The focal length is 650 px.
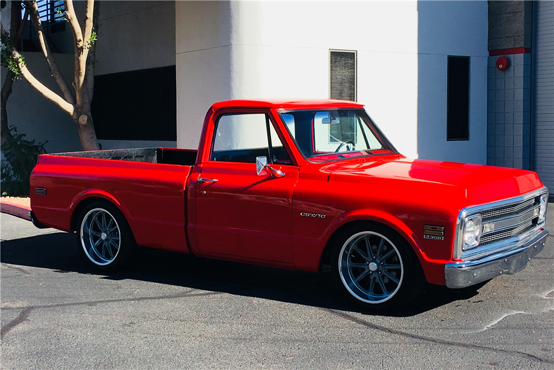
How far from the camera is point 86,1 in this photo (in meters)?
12.8

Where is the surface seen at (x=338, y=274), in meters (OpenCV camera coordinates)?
(0.54, 0.78, 5.66)

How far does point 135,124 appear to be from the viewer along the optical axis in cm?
1661

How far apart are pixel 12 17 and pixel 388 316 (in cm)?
1382

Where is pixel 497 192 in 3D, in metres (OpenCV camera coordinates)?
(1.86, 0.06, 5.44)

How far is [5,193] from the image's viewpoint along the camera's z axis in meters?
14.1

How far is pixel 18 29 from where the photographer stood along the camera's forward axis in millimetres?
15875

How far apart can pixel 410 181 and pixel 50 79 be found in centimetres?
1519

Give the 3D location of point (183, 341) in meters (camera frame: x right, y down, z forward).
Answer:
(-0.71, 1.17, 4.85)

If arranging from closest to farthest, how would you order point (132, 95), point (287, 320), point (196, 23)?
1. point (287, 320)
2. point (196, 23)
3. point (132, 95)

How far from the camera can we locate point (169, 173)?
6695 mm

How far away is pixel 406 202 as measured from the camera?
5.27 meters

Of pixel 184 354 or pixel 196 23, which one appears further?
pixel 196 23

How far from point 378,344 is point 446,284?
798 mm

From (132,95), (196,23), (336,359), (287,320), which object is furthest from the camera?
(132,95)

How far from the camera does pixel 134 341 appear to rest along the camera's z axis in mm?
4859

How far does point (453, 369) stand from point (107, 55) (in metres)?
15.1

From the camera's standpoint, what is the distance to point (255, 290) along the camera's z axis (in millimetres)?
6277

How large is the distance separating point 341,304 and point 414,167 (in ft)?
4.73

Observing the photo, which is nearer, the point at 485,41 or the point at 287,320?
the point at 287,320

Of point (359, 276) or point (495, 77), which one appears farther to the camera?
point (495, 77)

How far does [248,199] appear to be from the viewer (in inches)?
240

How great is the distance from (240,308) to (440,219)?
1.89m
